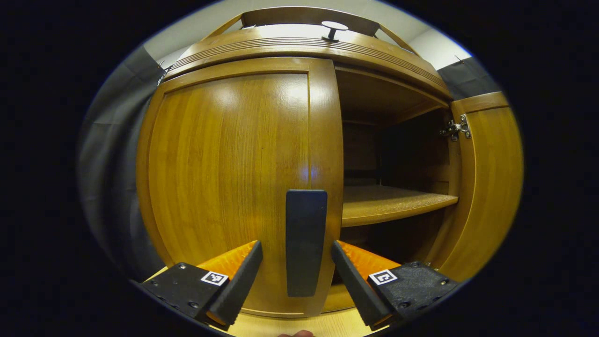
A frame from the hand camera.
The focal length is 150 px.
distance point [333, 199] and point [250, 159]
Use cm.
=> 9.0
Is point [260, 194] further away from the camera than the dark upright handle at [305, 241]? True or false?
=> true
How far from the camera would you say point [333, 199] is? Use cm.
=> 13.5
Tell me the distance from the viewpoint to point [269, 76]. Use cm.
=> 13.7
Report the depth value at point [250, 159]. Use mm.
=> 138
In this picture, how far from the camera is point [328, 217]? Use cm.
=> 13.2
